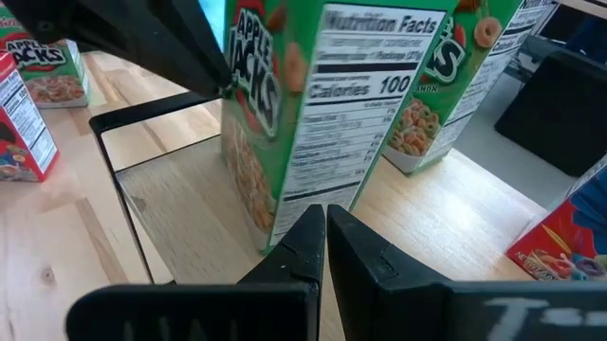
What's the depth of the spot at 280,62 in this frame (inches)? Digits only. 3.5
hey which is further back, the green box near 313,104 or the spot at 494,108 spot at 494,108
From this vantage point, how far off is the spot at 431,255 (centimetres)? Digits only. 15.4
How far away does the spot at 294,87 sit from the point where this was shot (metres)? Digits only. 0.085
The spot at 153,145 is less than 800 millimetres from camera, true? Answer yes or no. Yes
